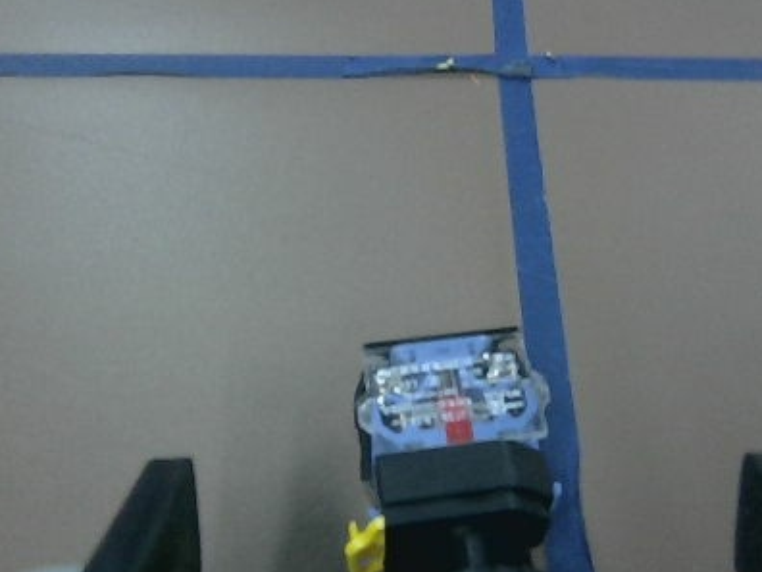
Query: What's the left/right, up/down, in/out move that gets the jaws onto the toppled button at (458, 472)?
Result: 0.1 cm left, 0.1 cm up, 0.2 cm forward
